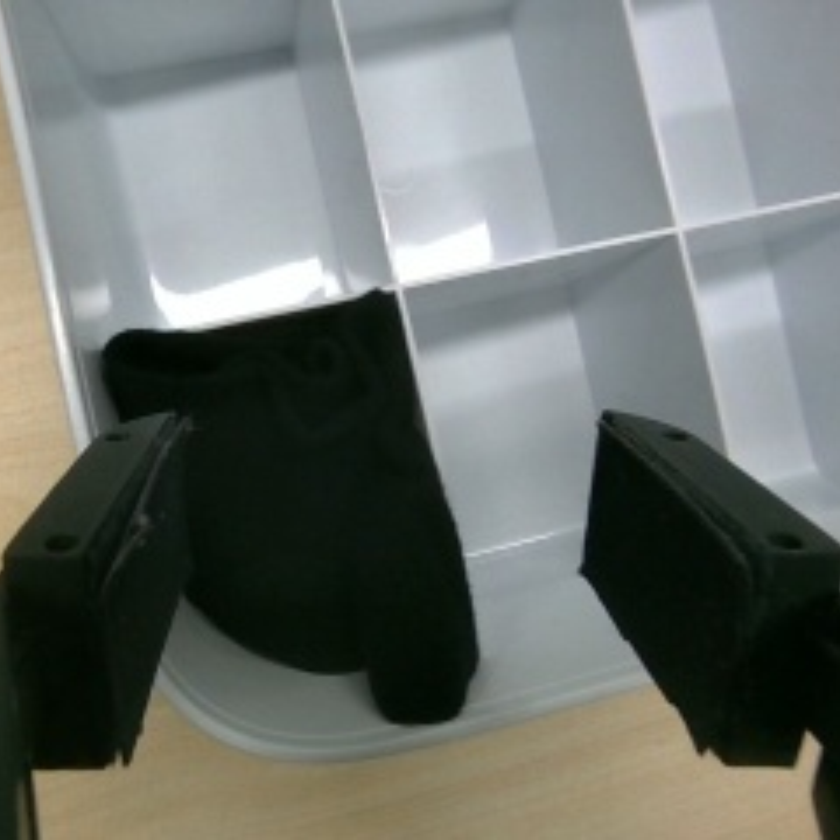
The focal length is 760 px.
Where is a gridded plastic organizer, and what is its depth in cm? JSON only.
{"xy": [484, 229], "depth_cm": 20.8}
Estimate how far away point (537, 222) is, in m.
0.209
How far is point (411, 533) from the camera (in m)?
0.140
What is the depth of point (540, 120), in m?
0.204
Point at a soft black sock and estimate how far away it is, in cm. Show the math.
Pixel: (320, 502)
Edge pixels: (246, 322), (338, 674)
Span in pixels = sqrt((338 - 246)**2 + (674 - 322)**2) = 364 px
Actual span ~ 7.2 cm
Depth = focal length * actual span / span in pixels = 760 * 7.2 / 364 = 15.0 cm
